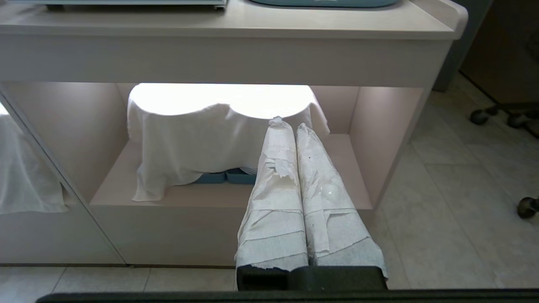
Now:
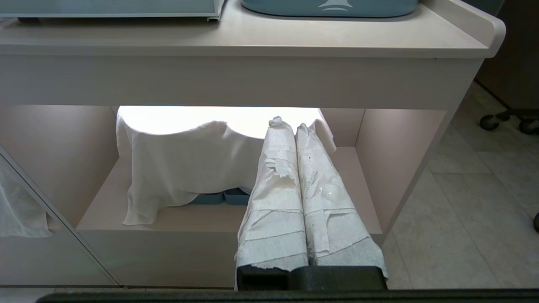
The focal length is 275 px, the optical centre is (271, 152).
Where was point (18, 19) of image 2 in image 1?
[46, 7]
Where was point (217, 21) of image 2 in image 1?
[223, 9]
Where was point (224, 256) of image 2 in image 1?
[227, 233]
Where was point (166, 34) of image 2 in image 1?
[179, 19]
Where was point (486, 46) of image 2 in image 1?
[453, 29]
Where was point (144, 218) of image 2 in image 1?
[152, 195]
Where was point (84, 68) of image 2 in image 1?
[109, 48]
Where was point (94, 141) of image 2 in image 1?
[105, 125]
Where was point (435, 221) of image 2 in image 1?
[425, 207]
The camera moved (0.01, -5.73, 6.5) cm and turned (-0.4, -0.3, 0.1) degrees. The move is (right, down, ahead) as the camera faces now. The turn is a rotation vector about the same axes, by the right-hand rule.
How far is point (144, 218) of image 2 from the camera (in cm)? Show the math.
Same point in image 1: (152, 195)
Lens distortion: small
With the camera's turn undone = (152, 195) rotated by (0.4, 0.3, -0.1) degrees = (154, 193)
Disparity in y = 193 − 218 = -25 px
Pixels from centre = 193 − 152 = 41 px
Depth = (focal length × move down − pixels from centre × move ahead) / disparity = (275 × (-5.73) − 41 × 6.5) / (-25) = (-1575.75 − 266.5) / (-25) = -1842.25 / (-25) = 73.7 cm
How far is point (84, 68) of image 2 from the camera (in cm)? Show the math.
Same point in image 1: (109, 48)
Lens distortion: small
With the camera's turn undone = (109, 48) rotated by (0.4, 0.3, -0.1) degrees = (110, 46)
Disparity in x = 110 − 84 = 26 px
Pixels from centre = 110 − 271 = -161 px
Depth = (focal length × move right − pixels from centre × move ahead) / disparity = (275 × 0.01 − (-161) × 6.5) / 26 = (2.75 − (-1046.5)) / 26 = 1049.25 / 26 = 40.4 cm
